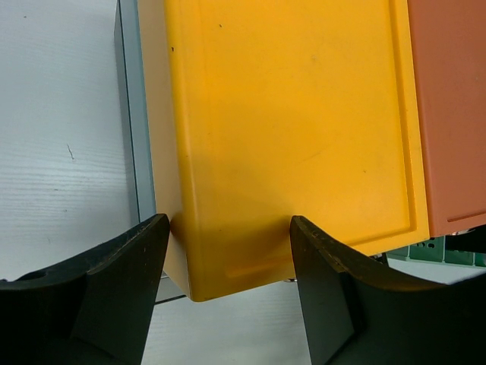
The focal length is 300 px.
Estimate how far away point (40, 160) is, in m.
0.299
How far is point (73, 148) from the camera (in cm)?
31.2
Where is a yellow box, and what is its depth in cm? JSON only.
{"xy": [282, 102], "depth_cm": 14.7}
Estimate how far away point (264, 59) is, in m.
0.143
